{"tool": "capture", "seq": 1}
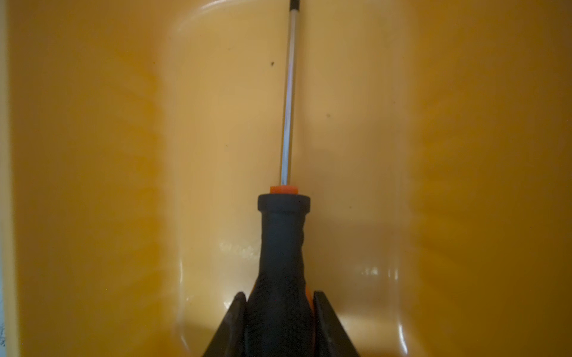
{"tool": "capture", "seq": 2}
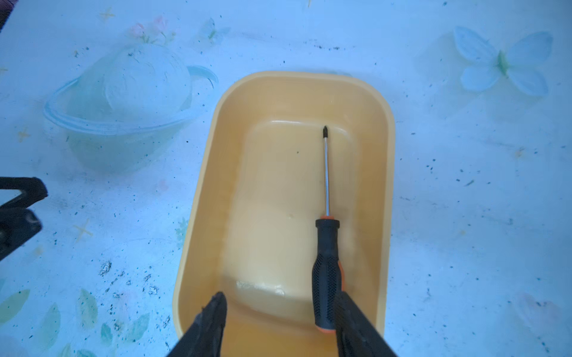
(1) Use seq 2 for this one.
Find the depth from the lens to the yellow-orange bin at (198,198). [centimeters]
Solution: The camera sees the yellow-orange bin at (198,198) at a depth of 18.4 cm.
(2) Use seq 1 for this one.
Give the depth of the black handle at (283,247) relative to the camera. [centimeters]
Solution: The range from the camera to the black handle at (283,247) is 8.5 cm.
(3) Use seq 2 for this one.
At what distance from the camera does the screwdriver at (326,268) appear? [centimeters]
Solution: In camera coordinates, the screwdriver at (326,268) has a depth of 19.6 cm.
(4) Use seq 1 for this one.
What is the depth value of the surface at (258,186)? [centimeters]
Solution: The distance from the camera to the surface at (258,186) is 12.1 cm.
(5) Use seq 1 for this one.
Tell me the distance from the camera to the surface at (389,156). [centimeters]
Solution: Relative to the camera, the surface at (389,156) sits at a depth of 11.0 cm.
